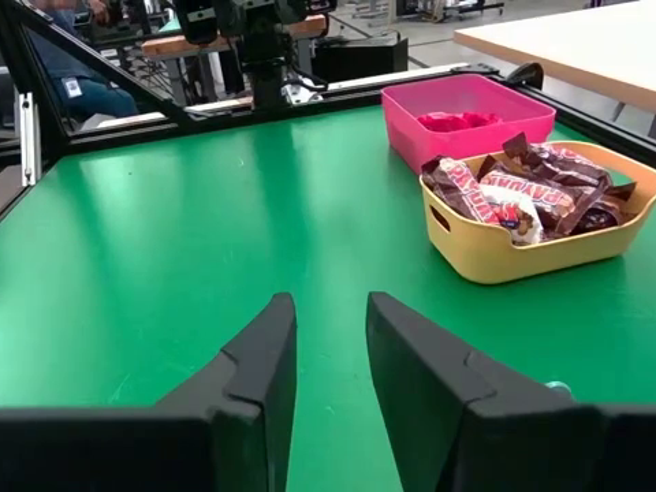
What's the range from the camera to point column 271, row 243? 16.1 inches.
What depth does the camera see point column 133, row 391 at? 10.8 inches.
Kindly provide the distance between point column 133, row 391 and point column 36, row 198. 16.3 inches.
